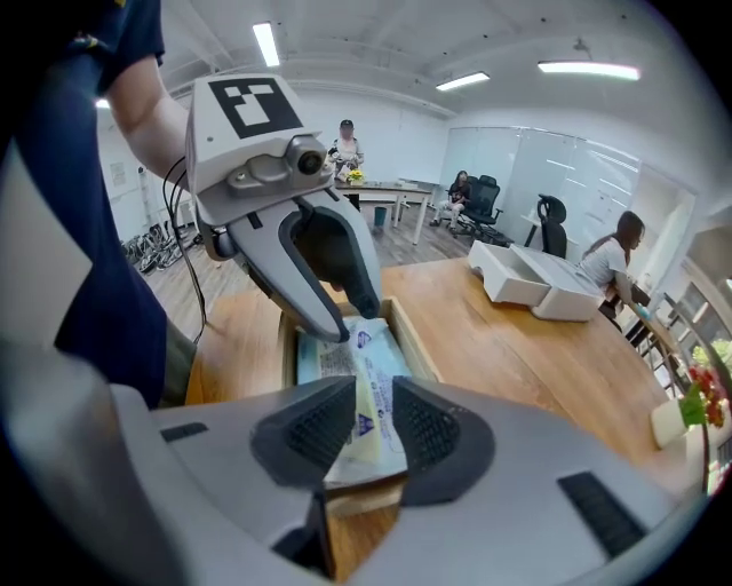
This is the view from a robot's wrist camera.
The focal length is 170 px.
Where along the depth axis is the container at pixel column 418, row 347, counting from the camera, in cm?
13.7 centimetres
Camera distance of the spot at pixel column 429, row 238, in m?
2.677 metres
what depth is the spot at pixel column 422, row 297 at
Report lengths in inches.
12.6 inches
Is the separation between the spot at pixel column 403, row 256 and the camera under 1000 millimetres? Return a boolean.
false
